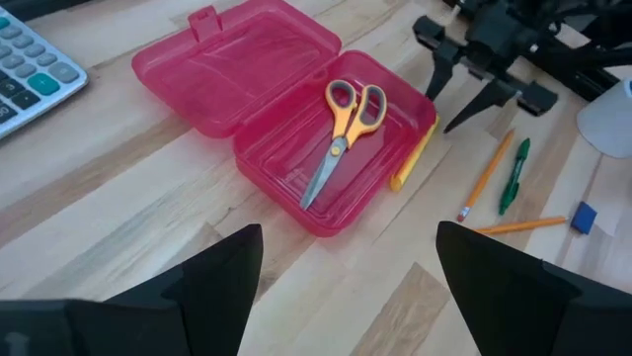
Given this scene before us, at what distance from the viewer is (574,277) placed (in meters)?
0.066

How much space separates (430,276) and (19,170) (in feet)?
1.278

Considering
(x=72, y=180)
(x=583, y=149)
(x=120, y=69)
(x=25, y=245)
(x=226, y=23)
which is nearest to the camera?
(x=25, y=245)

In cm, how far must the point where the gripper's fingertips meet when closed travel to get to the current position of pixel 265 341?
19.3

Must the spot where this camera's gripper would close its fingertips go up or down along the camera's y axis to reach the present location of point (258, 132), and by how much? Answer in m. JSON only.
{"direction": "up", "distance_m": 0.071}

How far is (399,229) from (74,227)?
0.298 metres

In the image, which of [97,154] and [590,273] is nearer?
[97,154]

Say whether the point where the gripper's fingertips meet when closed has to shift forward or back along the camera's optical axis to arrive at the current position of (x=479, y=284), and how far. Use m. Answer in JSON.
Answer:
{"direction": "back", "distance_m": 0.027}

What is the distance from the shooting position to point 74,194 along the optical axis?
11.02 inches

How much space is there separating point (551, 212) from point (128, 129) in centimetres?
49.1

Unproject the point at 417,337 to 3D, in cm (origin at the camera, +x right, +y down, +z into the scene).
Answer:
(8.8, 14.0, 28.5)

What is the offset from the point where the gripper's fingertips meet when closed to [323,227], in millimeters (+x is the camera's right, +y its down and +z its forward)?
(-6, 24, 189)

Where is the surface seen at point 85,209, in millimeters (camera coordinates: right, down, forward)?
(-204, 24, 276)

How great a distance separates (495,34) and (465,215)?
0.190 metres

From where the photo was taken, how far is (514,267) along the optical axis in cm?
7.0

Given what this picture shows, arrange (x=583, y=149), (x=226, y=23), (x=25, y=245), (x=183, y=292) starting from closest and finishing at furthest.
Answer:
(x=183, y=292) → (x=25, y=245) → (x=226, y=23) → (x=583, y=149)

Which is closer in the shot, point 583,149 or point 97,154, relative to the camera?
point 97,154

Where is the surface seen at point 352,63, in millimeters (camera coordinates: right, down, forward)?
(43, -152, 413)

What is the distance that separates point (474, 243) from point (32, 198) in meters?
0.342

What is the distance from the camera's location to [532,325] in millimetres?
65

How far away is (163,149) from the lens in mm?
318

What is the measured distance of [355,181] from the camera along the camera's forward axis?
0.347 m

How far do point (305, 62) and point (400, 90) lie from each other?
4.89 inches

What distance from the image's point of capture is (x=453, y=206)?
1.190 feet

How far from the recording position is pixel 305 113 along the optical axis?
0.376 meters

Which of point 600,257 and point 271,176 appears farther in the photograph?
point 600,257

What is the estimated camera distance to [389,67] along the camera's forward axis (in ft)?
1.481
